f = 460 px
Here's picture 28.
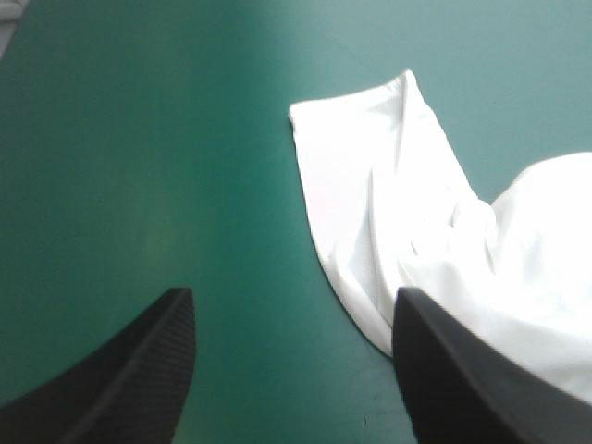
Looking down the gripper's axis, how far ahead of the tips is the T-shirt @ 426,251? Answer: about 20 centimetres
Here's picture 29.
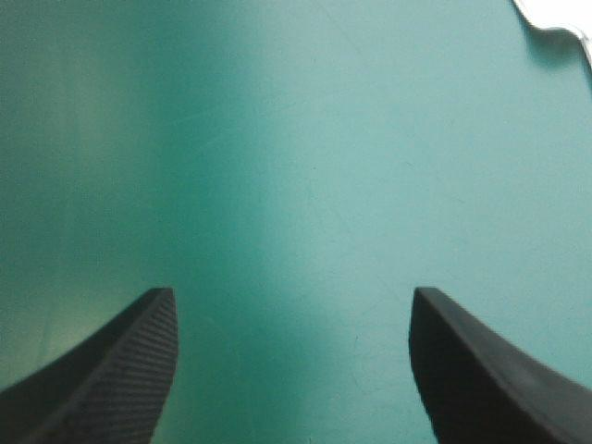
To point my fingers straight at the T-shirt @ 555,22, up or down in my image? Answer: up
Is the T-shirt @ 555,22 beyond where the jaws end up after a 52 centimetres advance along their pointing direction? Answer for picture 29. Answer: no
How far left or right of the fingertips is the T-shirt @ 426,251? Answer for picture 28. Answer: right by 10 centimetres
